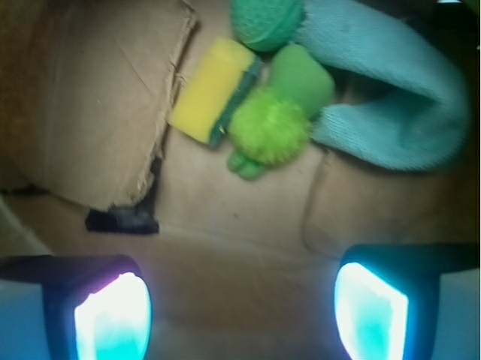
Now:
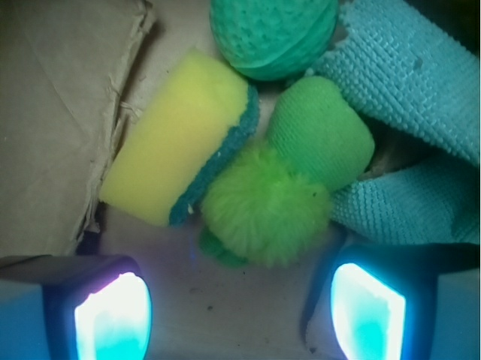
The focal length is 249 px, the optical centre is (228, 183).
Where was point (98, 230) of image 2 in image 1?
[161, 157]
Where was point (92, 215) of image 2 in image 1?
[160, 144]
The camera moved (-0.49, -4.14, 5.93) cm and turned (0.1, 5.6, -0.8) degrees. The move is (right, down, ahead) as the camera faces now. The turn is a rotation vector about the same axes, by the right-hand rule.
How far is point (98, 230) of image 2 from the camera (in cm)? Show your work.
Same point in image 1: (161, 157)
Lens distortion: small
Corrected for the turn = (161, 157) rotated by (-0.1, -5.6, 0.8) degrees = (135, 155)
Shift in y = 155 - 230 = -75 px
Pixels from centre = 155 - 183 = -28 px
Depth = (focal length * move down - pixels from centre * move ahead) / shift = (249 * (-4.14) - (-28) * 5.93) / (-75) = (-1030.86 - (-166.04)) / (-75) = -864.82 / (-75) = 11.5 cm
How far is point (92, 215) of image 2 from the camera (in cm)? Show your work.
Same point in image 1: (160, 144)
Lens distortion: small
Corrected for the turn = (160, 144) rotated by (-0.1, -5.6, 0.8) degrees = (134, 142)
Shift in y = 142 - 215 = -73 px
Pixels from centre = 142 - 183 = -41 px
Depth = (focal length * move down - pixels from centre * move ahead) / shift = (249 * (-4.14) - (-41) * 5.93) / (-73) = (-1030.86 - (-243.13)) / (-73) = -787.73 / (-73) = 10.8 cm
